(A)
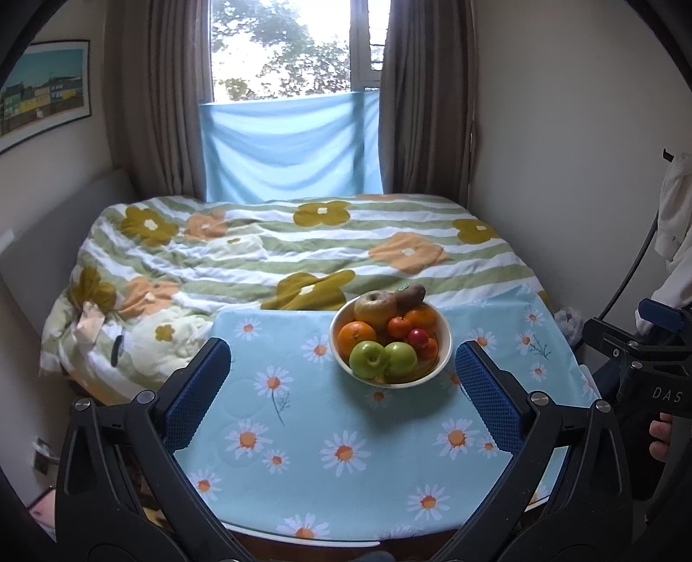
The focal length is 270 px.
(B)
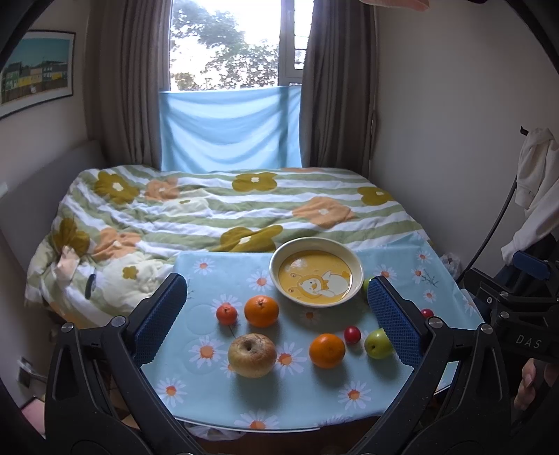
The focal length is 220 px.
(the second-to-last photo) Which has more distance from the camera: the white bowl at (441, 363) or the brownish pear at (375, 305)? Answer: the brownish pear
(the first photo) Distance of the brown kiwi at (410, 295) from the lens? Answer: Estimated at 42.8 centimeters.
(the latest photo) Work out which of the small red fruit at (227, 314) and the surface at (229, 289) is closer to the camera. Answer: The small red fruit at (227, 314) is nearer the lens.
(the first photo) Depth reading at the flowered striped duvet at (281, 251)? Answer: It's 100.8 centimeters away.
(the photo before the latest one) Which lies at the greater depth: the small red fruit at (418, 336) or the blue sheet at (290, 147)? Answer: The blue sheet is deeper.
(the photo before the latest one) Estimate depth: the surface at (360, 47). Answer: Looks like 118.5 centimeters.
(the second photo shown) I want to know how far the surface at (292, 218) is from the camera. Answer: Maybe 97.0 centimeters.
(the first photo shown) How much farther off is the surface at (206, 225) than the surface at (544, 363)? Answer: 81.7 centimeters more distance.
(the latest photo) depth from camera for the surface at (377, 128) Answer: About 137.9 centimeters.
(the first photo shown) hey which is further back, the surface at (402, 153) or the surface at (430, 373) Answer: The surface at (402, 153) is further away.
